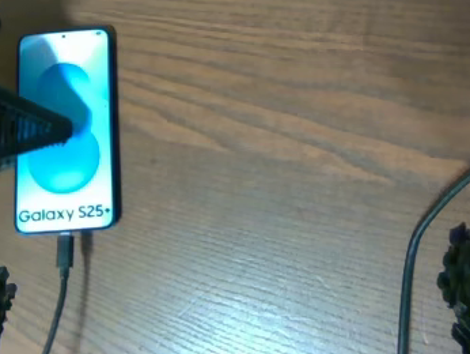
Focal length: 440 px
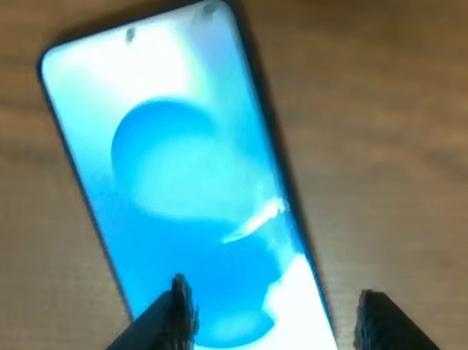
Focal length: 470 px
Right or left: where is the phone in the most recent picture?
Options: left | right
left
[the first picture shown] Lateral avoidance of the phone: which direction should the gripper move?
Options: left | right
right
